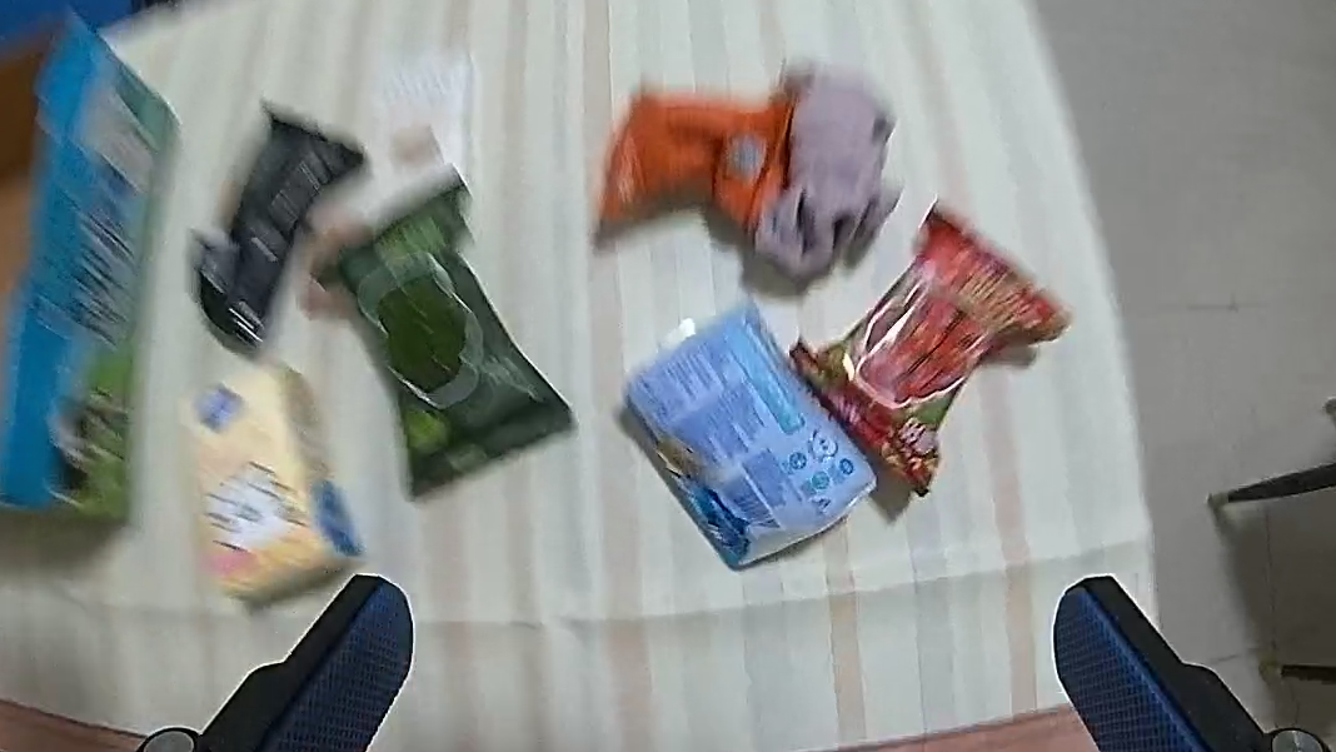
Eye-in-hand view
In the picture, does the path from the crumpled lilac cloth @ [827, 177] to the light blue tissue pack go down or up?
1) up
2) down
2)
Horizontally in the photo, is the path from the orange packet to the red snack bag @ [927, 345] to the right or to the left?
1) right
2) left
1)
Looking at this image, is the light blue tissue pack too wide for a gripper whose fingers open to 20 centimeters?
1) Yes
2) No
2)
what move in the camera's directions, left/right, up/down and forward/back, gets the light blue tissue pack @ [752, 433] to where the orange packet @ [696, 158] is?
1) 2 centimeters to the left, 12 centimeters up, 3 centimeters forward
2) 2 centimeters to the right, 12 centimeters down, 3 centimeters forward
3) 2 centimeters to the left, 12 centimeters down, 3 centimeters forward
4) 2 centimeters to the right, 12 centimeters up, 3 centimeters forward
1)
